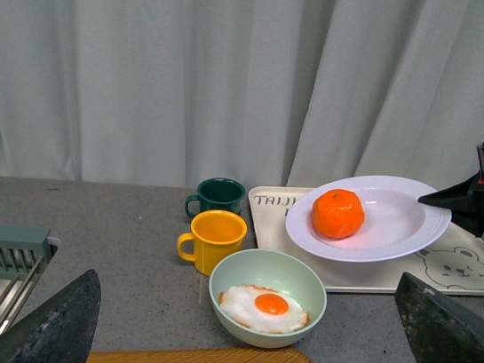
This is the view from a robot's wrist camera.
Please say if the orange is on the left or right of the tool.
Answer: Right.
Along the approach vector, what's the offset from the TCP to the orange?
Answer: 35.1cm.
